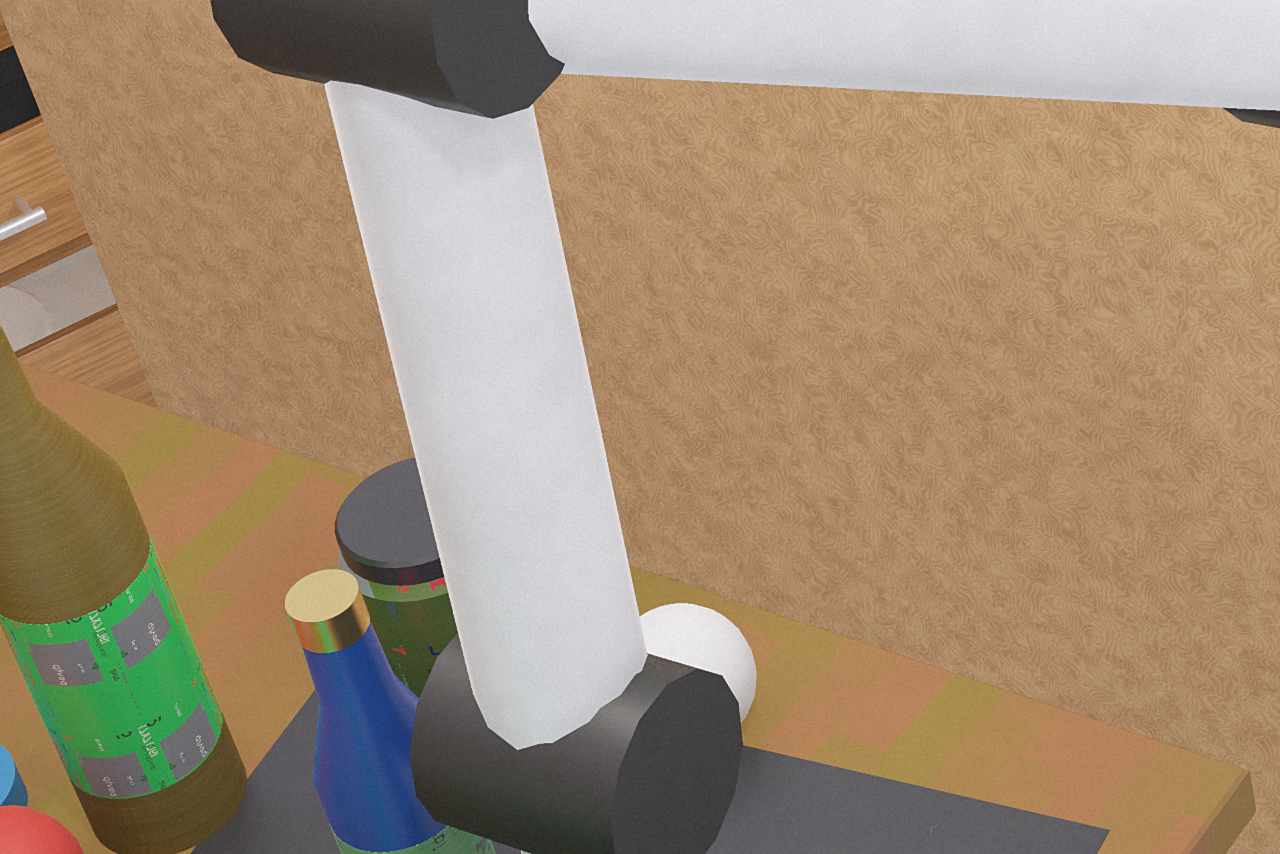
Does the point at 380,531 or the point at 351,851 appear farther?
the point at 380,531

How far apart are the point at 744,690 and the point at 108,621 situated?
282 millimetres

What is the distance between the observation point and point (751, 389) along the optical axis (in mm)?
2241

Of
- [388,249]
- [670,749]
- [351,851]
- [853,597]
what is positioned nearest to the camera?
[388,249]

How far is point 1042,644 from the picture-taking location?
2.230m

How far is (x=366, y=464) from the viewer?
256.9 cm

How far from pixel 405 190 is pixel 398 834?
1.138 ft

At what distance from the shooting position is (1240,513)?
6.697 ft

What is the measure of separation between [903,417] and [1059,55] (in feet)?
2.885

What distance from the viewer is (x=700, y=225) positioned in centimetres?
216.6

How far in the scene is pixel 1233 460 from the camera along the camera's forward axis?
2.016 meters

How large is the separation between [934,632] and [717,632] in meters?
0.656

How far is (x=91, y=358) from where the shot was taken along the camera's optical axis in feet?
9.723

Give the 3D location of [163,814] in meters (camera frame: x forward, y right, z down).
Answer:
(1.690, -0.217, 0.176)

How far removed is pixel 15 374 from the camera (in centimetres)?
156.7

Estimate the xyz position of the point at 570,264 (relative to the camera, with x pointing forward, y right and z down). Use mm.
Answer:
(2270, -42, -99)

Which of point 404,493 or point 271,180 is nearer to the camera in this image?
point 404,493
